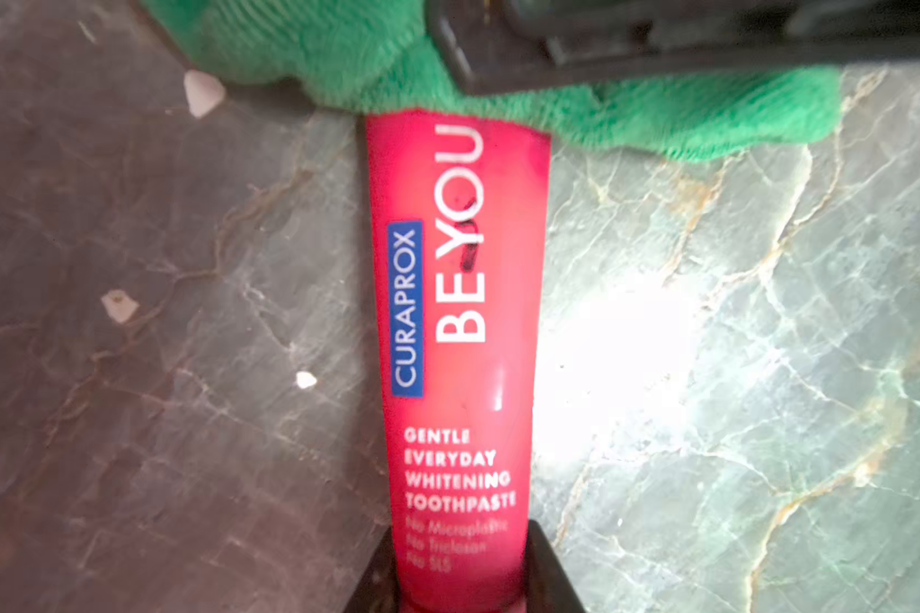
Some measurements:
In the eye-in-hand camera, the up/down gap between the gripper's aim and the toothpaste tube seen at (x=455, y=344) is 53 mm up.
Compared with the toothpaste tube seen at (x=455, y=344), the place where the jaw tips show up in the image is lower.
